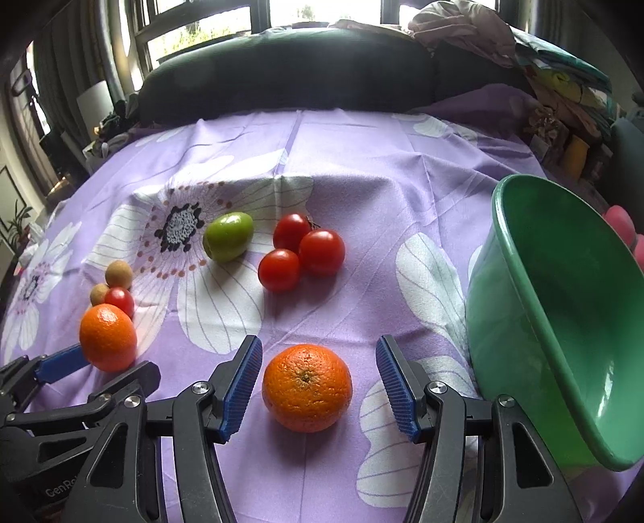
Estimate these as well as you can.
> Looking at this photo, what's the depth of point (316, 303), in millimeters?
158
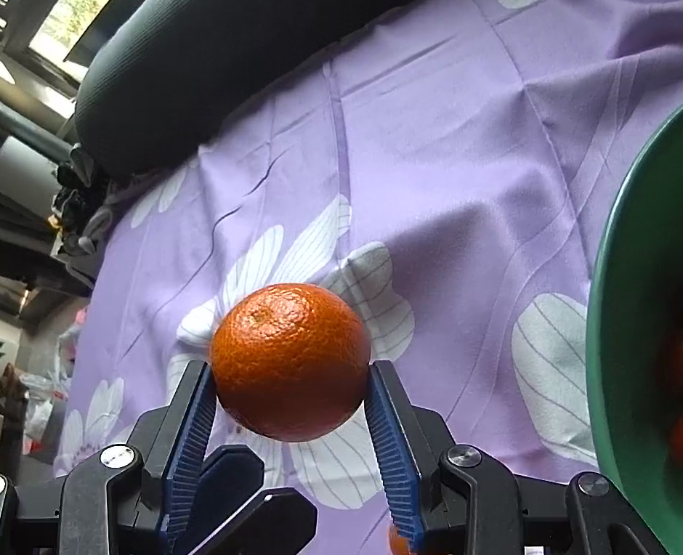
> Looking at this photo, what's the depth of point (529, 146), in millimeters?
255
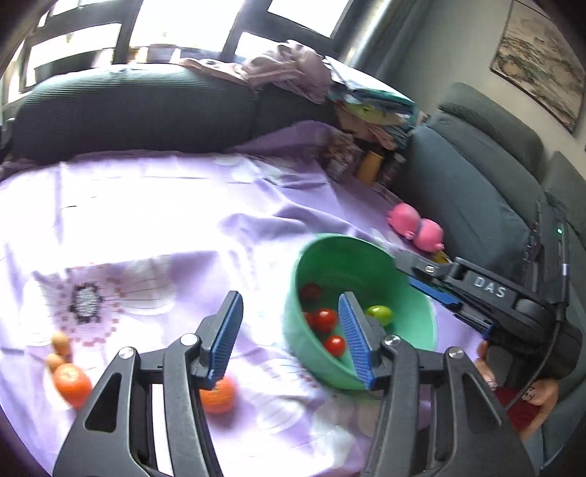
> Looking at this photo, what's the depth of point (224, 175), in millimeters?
441
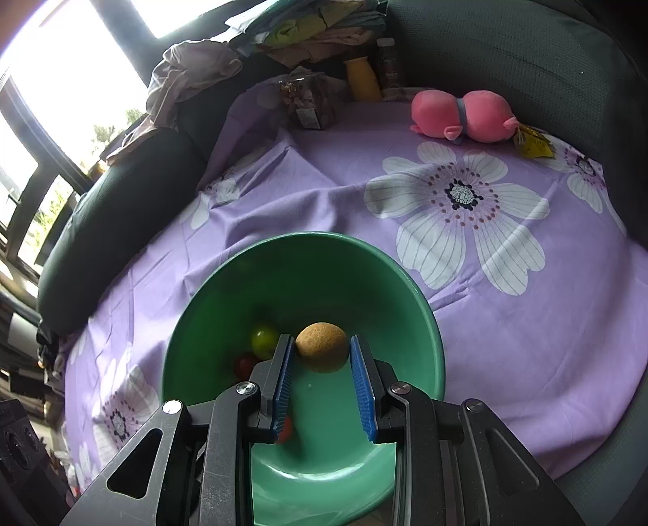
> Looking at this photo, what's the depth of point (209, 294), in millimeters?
200
